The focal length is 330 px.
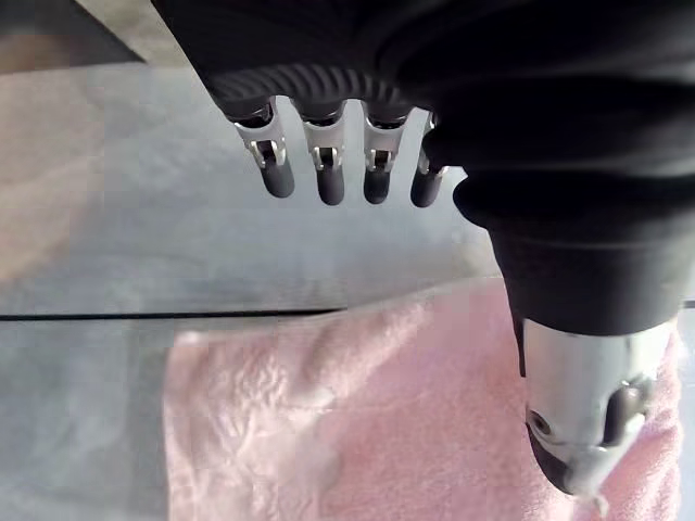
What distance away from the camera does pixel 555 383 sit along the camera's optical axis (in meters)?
0.066

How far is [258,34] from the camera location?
0.063 meters

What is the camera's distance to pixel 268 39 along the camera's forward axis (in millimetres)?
64

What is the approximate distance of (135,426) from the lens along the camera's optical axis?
0.270 meters

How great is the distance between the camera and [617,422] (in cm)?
6.6

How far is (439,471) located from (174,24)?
0.850 feet

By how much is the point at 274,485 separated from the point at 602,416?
241mm

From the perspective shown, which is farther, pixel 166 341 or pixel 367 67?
pixel 166 341

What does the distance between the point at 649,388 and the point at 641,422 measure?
1.7 centimetres

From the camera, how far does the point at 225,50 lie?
0.230 feet

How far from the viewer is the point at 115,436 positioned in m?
0.269

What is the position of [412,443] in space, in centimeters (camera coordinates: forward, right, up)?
(22.8, 3.8, -12.0)

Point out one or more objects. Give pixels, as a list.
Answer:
- towel [358, 423]

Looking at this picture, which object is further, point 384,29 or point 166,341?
point 166,341

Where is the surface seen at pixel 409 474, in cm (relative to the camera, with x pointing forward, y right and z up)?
(22.4, 3.6, -13.9)

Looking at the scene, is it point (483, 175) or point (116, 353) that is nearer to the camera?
point (483, 175)

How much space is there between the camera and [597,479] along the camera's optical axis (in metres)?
0.090

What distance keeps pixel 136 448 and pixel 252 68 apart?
1.036ft
